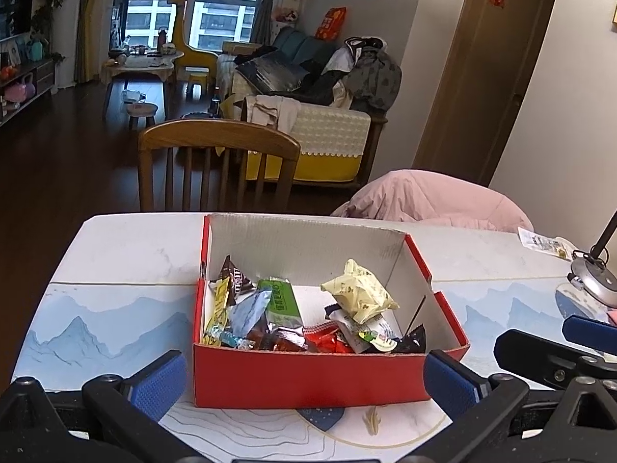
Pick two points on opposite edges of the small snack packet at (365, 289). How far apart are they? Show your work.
True span ≈ 5.2 cm
Endpoints: (345, 310), (377, 278)
Span in pixels = √((377 − 345)² + (310 − 278)²) = 45 px
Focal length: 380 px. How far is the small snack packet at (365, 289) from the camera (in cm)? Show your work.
Distance = focal length × true span ÷ span in pixels = 380 × 5.2 ÷ 45 = 43.9 cm
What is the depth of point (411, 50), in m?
1.932
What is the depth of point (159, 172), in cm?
228.5
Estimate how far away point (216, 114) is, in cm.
279.4
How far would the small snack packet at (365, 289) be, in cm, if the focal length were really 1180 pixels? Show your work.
Distance = focal length × true span ÷ span in pixels = 1180 × 5.2 ÷ 45 = 136.4 cm
